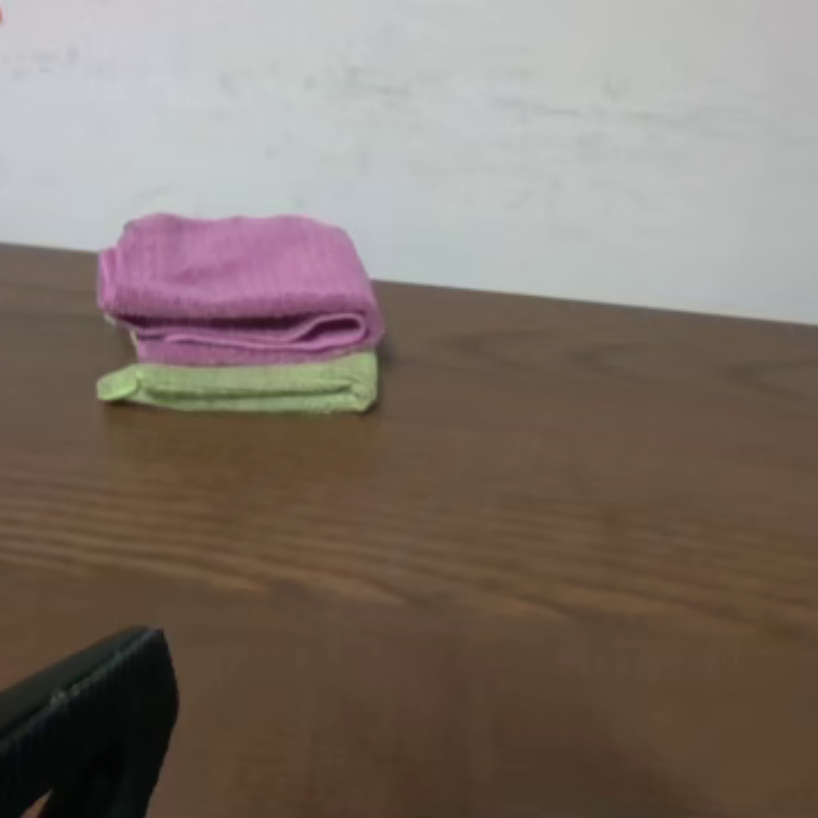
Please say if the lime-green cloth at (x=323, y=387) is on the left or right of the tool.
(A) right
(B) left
(B) left
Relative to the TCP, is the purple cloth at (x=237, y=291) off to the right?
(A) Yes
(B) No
(B) No
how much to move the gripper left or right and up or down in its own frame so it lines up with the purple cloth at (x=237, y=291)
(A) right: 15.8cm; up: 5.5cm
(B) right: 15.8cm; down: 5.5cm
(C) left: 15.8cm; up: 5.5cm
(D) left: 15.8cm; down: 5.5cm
(D) left: 15.8cm; down: 5.5cm
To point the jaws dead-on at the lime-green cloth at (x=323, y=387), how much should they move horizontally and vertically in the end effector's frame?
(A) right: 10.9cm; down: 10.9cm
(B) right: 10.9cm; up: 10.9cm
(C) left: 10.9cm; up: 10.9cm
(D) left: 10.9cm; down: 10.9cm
(D) left: 10.9cm; down: 10.9cm
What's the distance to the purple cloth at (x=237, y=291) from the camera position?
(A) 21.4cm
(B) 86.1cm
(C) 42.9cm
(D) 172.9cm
(C) 42.9cm
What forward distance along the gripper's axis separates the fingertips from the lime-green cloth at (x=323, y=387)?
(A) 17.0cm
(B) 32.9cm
(B) 32.9cm
